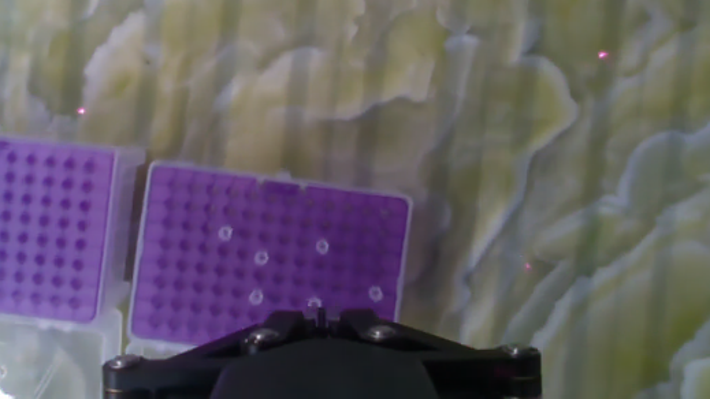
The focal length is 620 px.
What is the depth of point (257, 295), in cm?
28.0
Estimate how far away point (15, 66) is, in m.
0.329
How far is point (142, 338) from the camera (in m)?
0.283
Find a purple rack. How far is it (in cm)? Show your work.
Pixel: (257, 246)
Edge pixels: (138, 249), (400, 282)
Size in the image = sqrt((400 - 138)**2 + (282 - 249)**2) = 264 px
Actual size ~ 12.0 cm
Depth = focal length * actual size / size in the image = 620 * 12.0 / 264 = 28.2 cm
